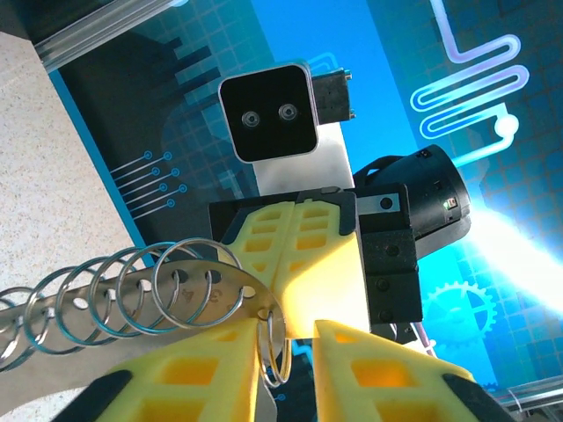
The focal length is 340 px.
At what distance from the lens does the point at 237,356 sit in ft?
0.227

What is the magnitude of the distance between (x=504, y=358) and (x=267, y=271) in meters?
0.834

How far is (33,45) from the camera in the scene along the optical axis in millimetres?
642

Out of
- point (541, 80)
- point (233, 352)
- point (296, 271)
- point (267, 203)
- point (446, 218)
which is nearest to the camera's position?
point (233, 352)

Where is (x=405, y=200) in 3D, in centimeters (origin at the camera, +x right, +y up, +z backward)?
(6.2, 0.5, -16.9)

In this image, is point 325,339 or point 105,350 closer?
point 325,339

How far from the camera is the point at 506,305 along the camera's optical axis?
693 millimetres

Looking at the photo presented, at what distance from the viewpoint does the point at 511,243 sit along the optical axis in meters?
0.664

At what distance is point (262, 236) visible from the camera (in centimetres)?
12.5

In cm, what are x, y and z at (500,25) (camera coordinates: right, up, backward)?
(37.6, 31.7, -58.2)

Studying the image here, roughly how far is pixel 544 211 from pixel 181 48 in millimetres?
761

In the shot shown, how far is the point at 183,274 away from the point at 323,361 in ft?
0.155

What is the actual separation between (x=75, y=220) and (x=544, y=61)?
0.852m

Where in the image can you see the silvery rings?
[274,347]

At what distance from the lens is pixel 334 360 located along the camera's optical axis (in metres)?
0.068

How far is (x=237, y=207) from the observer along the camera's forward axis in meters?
0.175

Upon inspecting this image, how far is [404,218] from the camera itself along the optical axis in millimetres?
169

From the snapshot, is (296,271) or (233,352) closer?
(233,352)
